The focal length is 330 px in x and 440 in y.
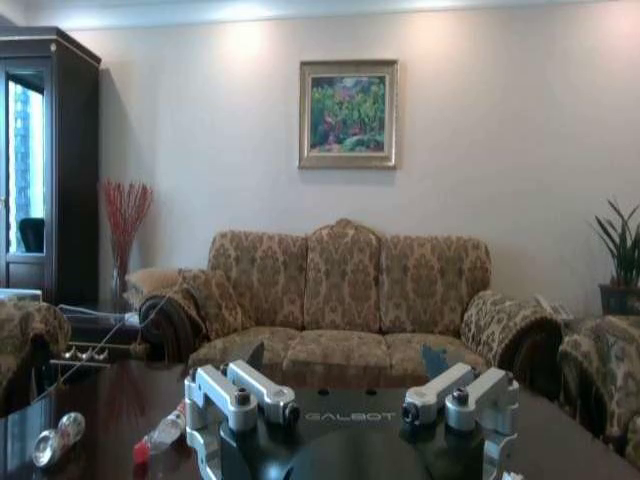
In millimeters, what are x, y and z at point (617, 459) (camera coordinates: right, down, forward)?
(755, 413, 828)

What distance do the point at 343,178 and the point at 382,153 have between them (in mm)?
355

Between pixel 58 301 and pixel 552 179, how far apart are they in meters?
3.95

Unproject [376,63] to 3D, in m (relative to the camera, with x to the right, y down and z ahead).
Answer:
(0.436, -1.116, 2.649)

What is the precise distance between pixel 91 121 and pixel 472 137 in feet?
10.63

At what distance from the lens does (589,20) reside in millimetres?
2499

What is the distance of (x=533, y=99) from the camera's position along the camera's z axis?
2544 millimetres

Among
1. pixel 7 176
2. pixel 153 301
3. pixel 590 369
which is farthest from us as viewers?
pixel 7 176

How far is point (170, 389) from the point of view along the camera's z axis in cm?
115.5

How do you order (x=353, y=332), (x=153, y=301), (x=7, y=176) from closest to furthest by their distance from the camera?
(x=153, y=301)
(x=353, y=332)
(x=7, y=176)

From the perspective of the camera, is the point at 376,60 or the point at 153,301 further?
the point at 376,60

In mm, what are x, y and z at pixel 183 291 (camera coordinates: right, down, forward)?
(-859, 213, 1985)

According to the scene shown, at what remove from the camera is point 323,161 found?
2730 millimetres

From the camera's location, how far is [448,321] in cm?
222.4

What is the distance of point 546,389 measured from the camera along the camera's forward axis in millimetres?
1657

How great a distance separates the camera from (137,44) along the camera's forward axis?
9.523ft

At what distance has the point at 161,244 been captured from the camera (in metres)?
2.86

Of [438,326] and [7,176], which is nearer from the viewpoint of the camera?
[438,326]

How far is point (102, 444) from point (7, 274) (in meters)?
2.61

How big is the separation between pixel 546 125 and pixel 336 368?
7.311ft

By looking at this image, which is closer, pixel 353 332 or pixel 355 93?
pixel 353 332

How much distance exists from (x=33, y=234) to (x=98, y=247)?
0.45 m

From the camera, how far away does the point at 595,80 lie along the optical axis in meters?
2.49
